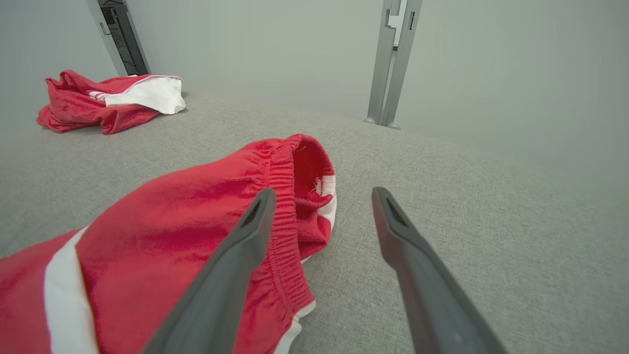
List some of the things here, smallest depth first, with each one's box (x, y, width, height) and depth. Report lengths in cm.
1. red and white cloth: [0, 135, 337, 219]; 12.0 cm
2. red and white cloth: [36, 70, 150, 64]; 34.4 cm
3. grey metal post: [379, 0, 43, 126]; 52.2 cm
4. grey metal post: [365, 0, 35, 124]; 57.3 cm

